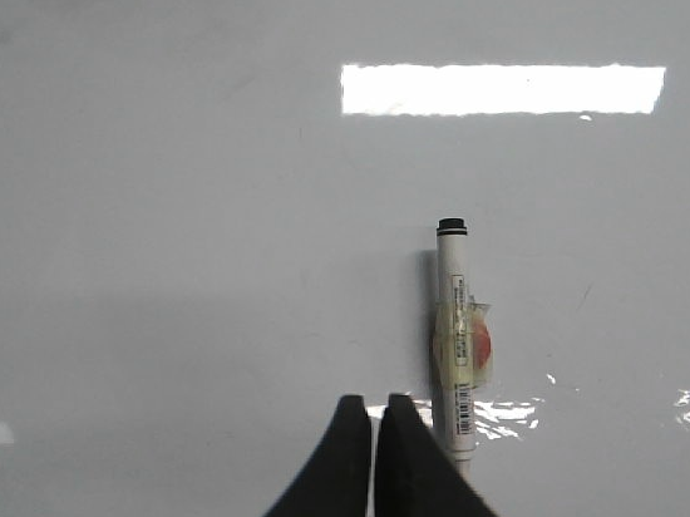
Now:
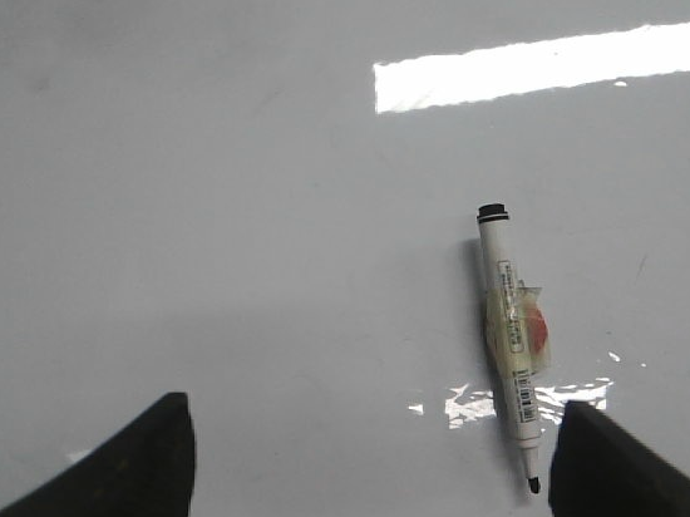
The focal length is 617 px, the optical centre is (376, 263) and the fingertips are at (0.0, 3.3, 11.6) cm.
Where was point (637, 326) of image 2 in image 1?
[576, 352]
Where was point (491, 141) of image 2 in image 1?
[457, 156]
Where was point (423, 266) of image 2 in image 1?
[378, 272]
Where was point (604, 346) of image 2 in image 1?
[543, 368]
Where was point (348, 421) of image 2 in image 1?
[284, 417]
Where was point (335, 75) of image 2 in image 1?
[309, 71]
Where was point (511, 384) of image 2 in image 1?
[452, 396]
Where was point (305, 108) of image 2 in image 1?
[275, 100]
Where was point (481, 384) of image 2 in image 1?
[421, 393]
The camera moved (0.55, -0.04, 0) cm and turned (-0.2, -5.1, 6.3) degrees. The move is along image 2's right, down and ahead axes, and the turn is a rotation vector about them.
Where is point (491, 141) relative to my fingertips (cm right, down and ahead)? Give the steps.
Match in image 1: (457, 156)
Lens distortion: small
Corrected for the turn = (457, 156) rotated by (0.2, 5.1, -6.3) degrees = (501, 141)
Parallax in x = 501 - 491 = 10 px
Pixels from centre = 501 - 376 = 125 px
Depth = (focal length * move right - pixels from centre * move ahead) / parallax = (617 * 0.55 - 125 * 0) / 10 = (339.35 - 0) / 10 = 339.35 / 10 = 33.9 cm
Right of the camera = (x - centre x) * depth / focal length = (491 - 376) * 33.9 / 617 = 6.3 cm
Down from the camera = (y - centre y) * depth / focal length = (141 - 263) * 33.9 / 617 = -6.7 cm
Offset = (right, down, depth) - fingertips = (6.3, -6.7, 33.9) - (0.0, 3.3, 11.6) = (6.3, -10.0, 22.3) cm
Between the fingers? no
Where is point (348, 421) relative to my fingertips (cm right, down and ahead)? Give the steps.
Match in image 1: (284, 417)
Lens distortion: small
Corrected for the turn = (284, 417) rotated by (0.2, 5.1, -6.3) degrees = (357, 420)
Parallax in x = 357 - 348 = 9 px, too small to triangulate
Depth by eye ≈ 31.4 cm
Right of the camera = (x - centre x) * depth / focal length = (348 - 376) * 31.4 / 617 = -1.4 cm
Down from the camera = (y - centre y) * depth / focal length = (421 - 263) * 31.4 / 617 = 8.0 cm
Offset = (right, down, depth) - fingertips = (-1.4, 8.0, 31.4) - (0.0, 3.3, 11.6) = (-1.4, 4.7, 19.8) cm
Between the fingers? no
